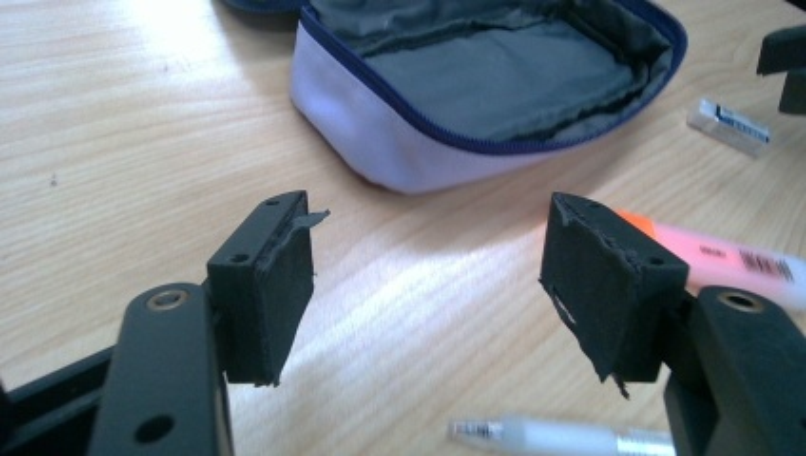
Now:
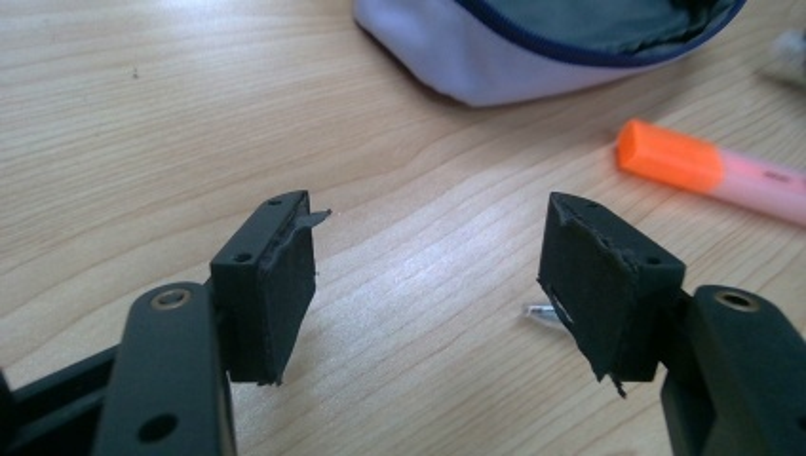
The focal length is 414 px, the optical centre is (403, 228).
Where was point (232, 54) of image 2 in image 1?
[162, 148]
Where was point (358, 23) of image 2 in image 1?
[294, 105]
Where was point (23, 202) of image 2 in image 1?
out of view
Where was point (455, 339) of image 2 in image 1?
out of view
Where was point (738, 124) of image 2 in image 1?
[681, 185]
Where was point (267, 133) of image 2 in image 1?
[192, 238]
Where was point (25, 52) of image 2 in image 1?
out of view
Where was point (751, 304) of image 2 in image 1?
on the gripper
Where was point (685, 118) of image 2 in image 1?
[628, 183]
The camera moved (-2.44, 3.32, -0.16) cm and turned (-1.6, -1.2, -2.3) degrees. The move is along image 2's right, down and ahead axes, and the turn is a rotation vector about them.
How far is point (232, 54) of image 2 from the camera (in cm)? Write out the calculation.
Same point in image 1: (162, 148)
Lens distortion: small
Without the rotation = (162, 148) rotated by (1.6, 1.2, 2.3) degrees = (176, 128)
Parallax in y = 128 - 54 = 74 px
Pixels from centre = 128 - 228 = -100 px
Depth = (focal length * move down - pixels from centre * move ahead) / parallax = (414 * 3.32 - (-100) * (-0.16)) / 74 = (1374.48 - 16) / 74 = 1358.48 / 74 = 18.4 cm
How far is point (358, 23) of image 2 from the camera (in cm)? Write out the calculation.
Same point in image 1: (294, 105)
Lens distortion: small
Without the rotation = (294, 105) rotated by (1.6, 1.2, 2.3) degrees = (308, 89)
Parallax in y = 89 - 23 = 66 px
Pixels from centre = 89 - 228 = -139 px
Depth = (focal length * move down - pixels from centre * move ahead) / parallax = (414 * 3.32 - (-139) * (-0.16)) / 66 = (1374.48 - 22.24) / 66 = 1352.24 / 66 = 20.5 cm
